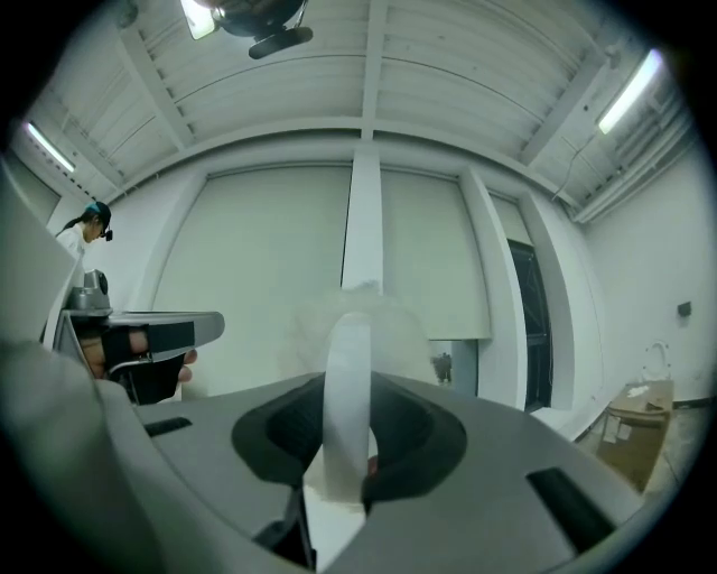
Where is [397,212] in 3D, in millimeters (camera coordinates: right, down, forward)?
(282, -539, 1157)

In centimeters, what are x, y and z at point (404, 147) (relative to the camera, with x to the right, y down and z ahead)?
(39.3, -117.4, 116.8)

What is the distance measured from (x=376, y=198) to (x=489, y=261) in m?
0.870

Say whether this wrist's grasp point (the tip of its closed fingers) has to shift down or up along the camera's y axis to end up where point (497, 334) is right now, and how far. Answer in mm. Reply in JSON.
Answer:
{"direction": "down", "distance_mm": 241}

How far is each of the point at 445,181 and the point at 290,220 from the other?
1.396 meters

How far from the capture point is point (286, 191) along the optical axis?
1.204m

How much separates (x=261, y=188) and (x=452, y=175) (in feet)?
5.633

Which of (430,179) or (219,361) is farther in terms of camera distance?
(430,179)

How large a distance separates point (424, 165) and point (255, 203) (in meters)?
1.463

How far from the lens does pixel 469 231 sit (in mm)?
1151

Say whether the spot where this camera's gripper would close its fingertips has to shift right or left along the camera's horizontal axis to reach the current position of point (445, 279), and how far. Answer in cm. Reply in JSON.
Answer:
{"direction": "right", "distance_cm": 56.3}

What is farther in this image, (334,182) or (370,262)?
(334,182)

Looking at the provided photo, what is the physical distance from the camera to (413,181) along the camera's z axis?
4.215ft

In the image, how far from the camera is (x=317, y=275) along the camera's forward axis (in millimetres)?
1011

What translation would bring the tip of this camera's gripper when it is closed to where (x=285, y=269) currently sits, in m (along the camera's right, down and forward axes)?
(-0.450, -0.160, 0.902)

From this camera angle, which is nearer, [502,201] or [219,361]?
[219,361]

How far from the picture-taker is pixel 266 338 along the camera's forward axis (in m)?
0.882

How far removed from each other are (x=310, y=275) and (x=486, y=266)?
1.180 metres

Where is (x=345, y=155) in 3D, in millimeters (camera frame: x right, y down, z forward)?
(-108, -1127, 1241)

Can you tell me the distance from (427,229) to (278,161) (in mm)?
1430

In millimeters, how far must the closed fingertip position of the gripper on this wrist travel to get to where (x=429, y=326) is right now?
930

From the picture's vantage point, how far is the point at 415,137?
1.234 meters

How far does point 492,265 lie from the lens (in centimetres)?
96.1

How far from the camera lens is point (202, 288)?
3.061ft

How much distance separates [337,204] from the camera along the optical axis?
1.178 meters
